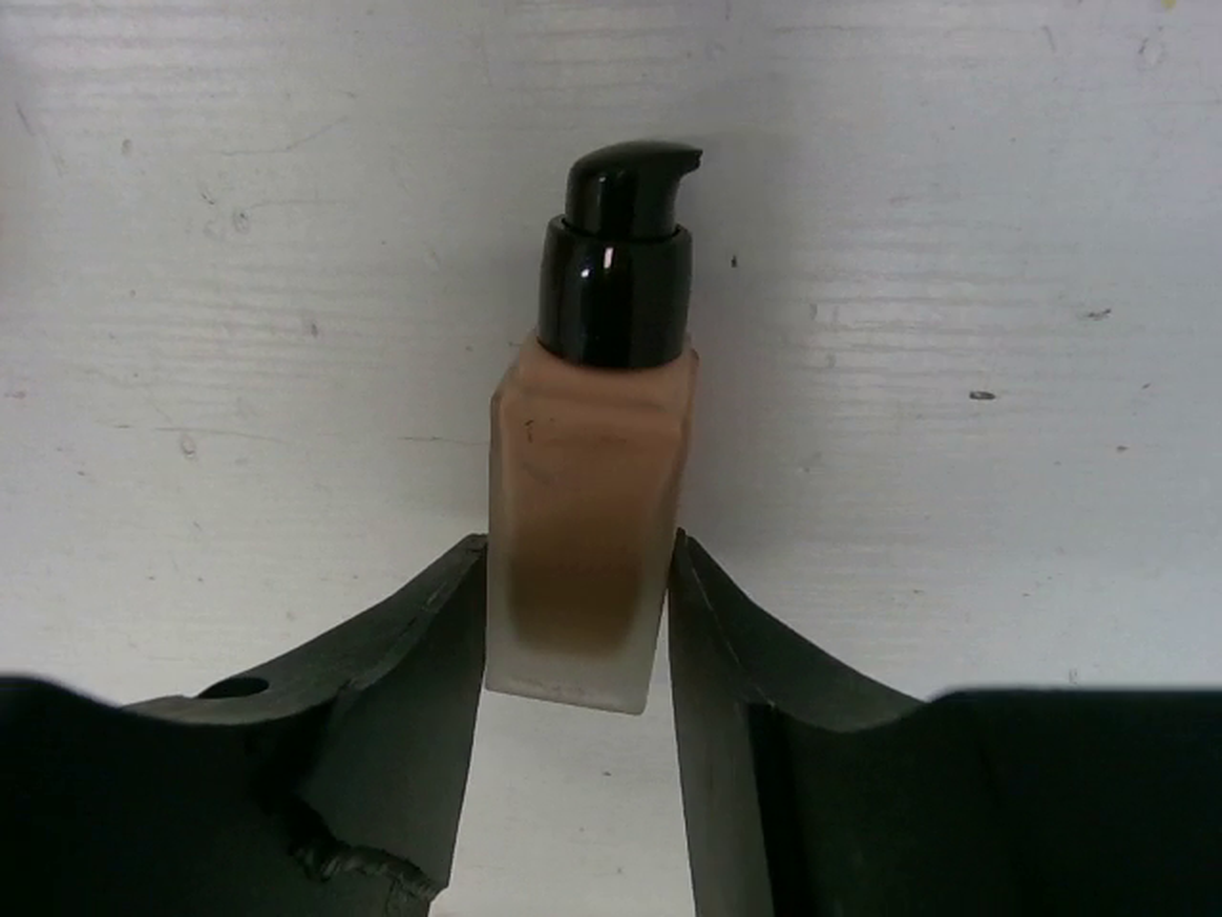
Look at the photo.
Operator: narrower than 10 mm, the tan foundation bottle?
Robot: No
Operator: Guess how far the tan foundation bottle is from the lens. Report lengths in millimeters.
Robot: 114 mm
